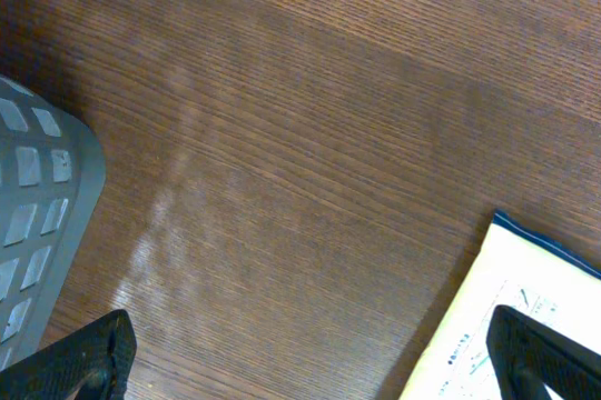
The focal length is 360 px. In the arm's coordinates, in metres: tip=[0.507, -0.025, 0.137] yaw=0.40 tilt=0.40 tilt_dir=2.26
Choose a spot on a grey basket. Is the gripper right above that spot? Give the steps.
Grey basket: at (29, 153)
Going straight down, the gripper lands at: (337, 236)
Offset right in the picture: about -0.148 m
Offset up in the picture: about 0.048 m
Picture right, in the arm's axes = (cos(yaw), sin(yaw)) = (cos(0.40), sin(0.40)) = (0.921, 0.389)
Picture up, in the arm's axes = (-sin(yaw), cos(yaw)) = (-0.389, 0.921)
Move = offset right * picture right + offset up * picture up = -0.148 * (0.921, 0.389) + 0.048 * (-0.389, 0.921) = (-0.155, -0.013) m
Goal = tip + move = (0.507, -0.025) + (-0.155, -0.013) = (0.352, -0.038) m
Distance to move = sqrt((-0.155)^2 + (-0.013)^2) = 0.156 m
Lined up (within 0.02 m)? 0.156 >= 0.02, so no
